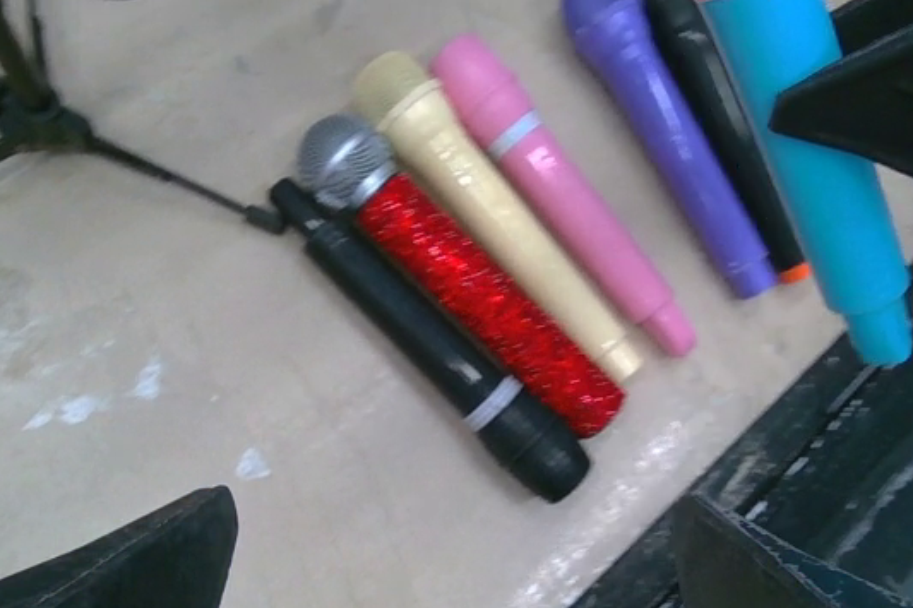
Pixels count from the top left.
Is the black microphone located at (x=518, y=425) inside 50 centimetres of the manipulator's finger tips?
yes
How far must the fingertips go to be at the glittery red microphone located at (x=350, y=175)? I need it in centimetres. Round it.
Something like 29 centimetres.
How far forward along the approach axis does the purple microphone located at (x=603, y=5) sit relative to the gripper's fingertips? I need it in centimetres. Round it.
I'd say 40 centimetres.
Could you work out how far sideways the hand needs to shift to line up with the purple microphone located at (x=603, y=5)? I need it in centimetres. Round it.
8 centimetres to the right.
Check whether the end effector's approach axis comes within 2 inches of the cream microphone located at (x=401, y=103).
no
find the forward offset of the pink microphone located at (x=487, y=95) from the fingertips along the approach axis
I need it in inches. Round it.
About 13 inches along the axis.
